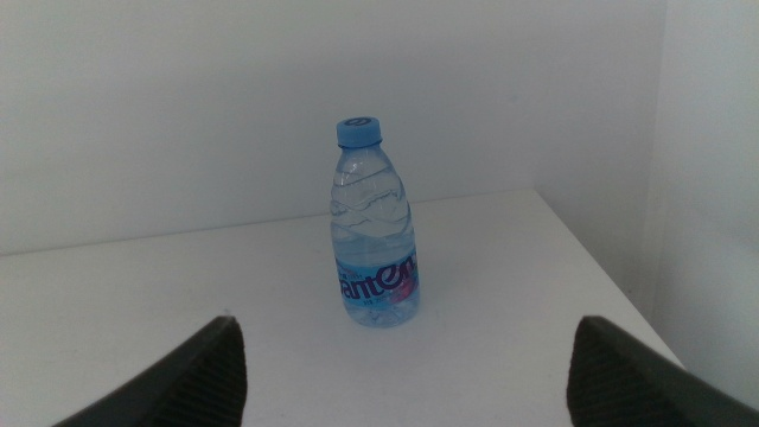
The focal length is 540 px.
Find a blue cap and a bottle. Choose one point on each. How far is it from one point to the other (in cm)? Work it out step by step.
Blue cap: pixel (359, 134), depth ≈ 37.6 cm
Bottle: pixel (372, 229), depth ≈ 39.6 cm
Offset in the image plane ≈ 6.8 cm
Depth offset = 39.6 − 37.6 = 2.0 cm
Distance = √(offset in the image plane² + depth offset²) = √(6.8² + 2.0²) = 7.1 cm
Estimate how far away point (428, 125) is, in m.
0.62
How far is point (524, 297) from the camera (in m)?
0.46
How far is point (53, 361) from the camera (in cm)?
43.6
